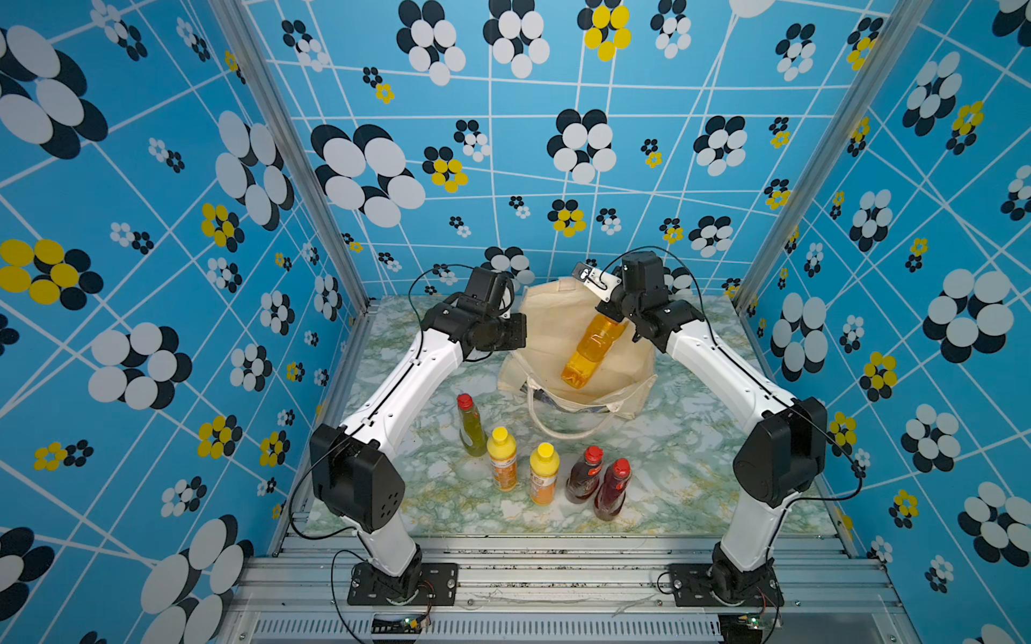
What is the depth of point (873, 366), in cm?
79.3
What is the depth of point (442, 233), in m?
1.090
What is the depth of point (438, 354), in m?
0.533
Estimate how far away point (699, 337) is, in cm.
58.3
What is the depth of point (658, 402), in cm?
101.0
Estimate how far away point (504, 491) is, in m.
0.862
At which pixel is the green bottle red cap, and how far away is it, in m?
(473, 437), 0.819 m
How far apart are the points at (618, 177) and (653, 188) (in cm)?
9.5
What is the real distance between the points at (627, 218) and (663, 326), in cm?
54.1
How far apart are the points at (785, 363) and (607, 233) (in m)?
0.594
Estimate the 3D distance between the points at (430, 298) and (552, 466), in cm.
74.7
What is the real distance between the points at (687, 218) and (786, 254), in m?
0.285
